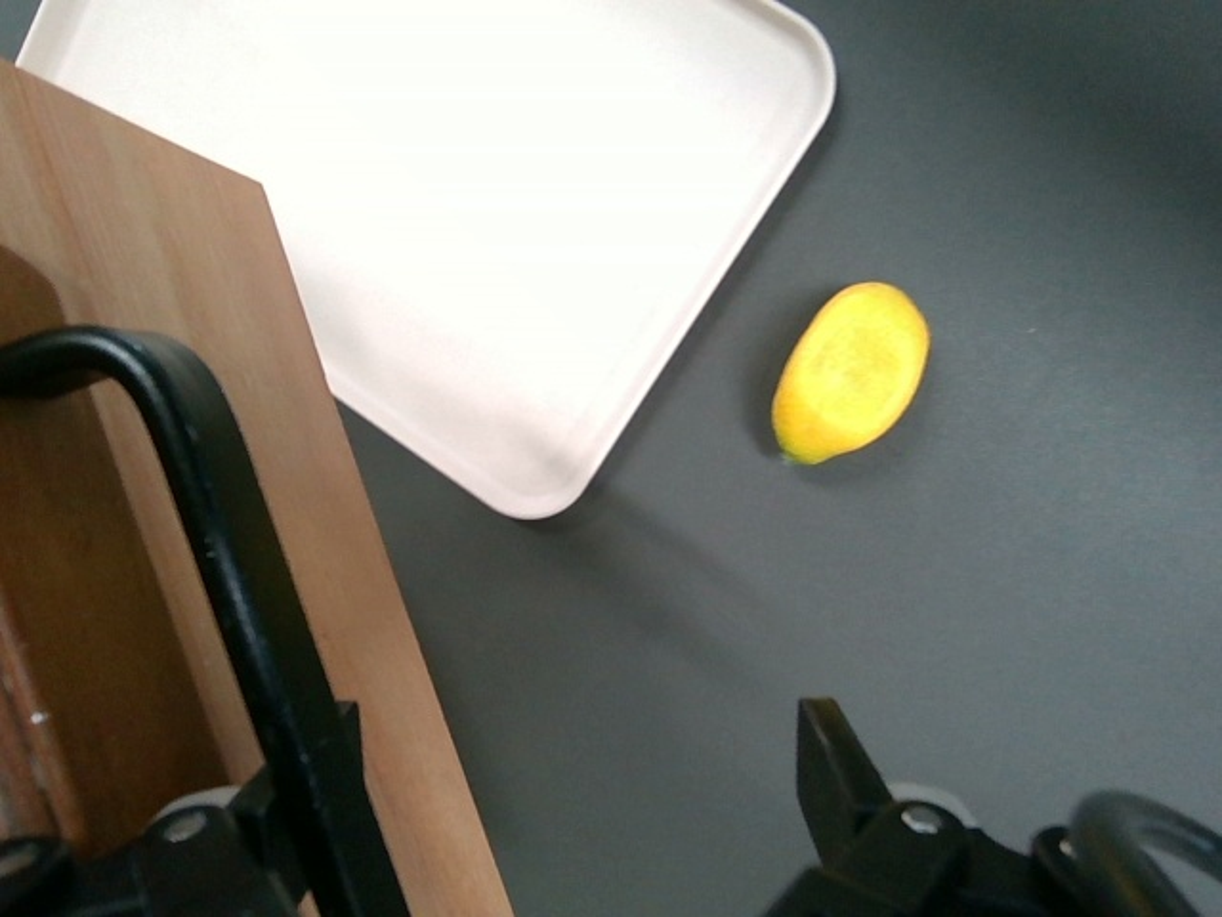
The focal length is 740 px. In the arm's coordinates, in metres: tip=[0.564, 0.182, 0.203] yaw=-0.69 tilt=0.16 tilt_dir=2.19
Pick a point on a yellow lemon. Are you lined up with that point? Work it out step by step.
Yellow lemon: pixel (854, 367)
Spot straight below the gripper: (670, 526)
Gap right in the image: about 0.083 m
Gap up in the image: about 0.075 m
Image right, in the arm's axes = (cos(yaw), sin(yaw)) = (cos(-0.69), sin(-0.69)) = (0.771, -0.637)
Image up, in the arm's axes = (-sin(yaw), cos(yaw)) = (0.637, 0.771)
Move = gap right * image right + gap up * image up = 0.083 * (0.771, -0.637) + 0.075 * (0.637, 0.771) = (0.112, 0.005) m
New position = tip + move = (0.564, 0.182) + (0.112, 0.005) = (0.676, 0.187) m
Length of the move = sqrt(0.112^2 + 0.005^2) = 0.112 m
Lined up (within 0.02 m)? 0.112 >= 0.02, so no
